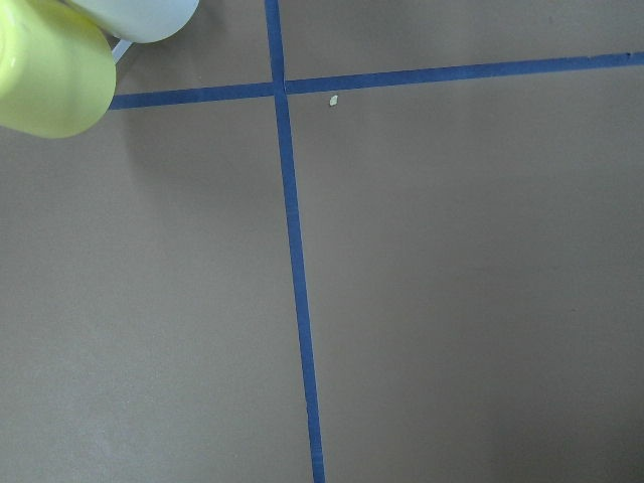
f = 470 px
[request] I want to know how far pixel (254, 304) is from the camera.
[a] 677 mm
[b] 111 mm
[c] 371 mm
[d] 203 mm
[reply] c
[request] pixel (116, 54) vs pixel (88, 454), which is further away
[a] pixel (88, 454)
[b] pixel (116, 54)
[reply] a
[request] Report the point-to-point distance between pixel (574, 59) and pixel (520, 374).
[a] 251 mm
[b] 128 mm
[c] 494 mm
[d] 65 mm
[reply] a
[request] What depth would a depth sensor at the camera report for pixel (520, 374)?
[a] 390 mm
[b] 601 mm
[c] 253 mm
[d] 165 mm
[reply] a
